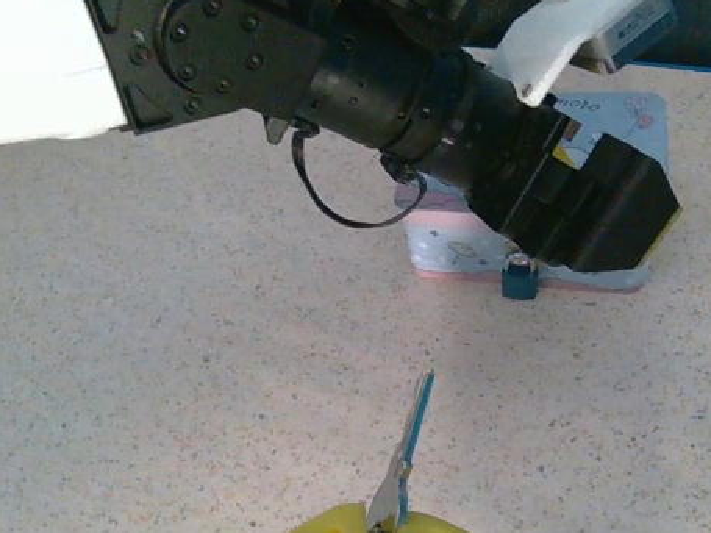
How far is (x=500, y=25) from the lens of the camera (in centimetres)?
65.1

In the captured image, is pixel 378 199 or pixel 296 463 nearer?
pixel 296 463

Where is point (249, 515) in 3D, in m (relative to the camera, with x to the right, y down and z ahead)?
(-0.067, 0.158, 0.378)

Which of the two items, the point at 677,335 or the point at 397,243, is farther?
the point at 397,243

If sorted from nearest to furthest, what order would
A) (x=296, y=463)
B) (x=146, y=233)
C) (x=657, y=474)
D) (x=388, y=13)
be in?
(x=388, y=13)
(x=657, y=474)
(x=296, y=463)
(x=146, y=233)

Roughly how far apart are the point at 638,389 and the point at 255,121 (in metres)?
0.45

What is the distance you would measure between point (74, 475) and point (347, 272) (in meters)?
0.25

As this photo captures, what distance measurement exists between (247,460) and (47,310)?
0.828 ft

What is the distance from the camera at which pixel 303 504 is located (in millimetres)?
376

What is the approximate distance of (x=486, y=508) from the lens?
0.35 metres

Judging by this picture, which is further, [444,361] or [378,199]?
[378,199]

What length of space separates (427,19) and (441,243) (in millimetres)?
202

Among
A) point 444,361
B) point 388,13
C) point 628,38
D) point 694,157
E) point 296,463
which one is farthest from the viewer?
point 694,157

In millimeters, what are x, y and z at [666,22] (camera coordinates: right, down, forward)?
(143, -112, 284)

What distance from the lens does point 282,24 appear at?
22.2 cm

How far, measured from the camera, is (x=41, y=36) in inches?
7.99

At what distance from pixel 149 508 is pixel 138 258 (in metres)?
0.24

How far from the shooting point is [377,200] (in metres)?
0.54

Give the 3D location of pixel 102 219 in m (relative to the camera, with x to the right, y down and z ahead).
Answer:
(-0.243, -0.044, 0.599)

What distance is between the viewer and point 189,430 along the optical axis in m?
0.43

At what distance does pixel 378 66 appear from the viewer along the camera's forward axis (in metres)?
0.26

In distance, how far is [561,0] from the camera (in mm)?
298

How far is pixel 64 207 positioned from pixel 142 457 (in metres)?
0.31
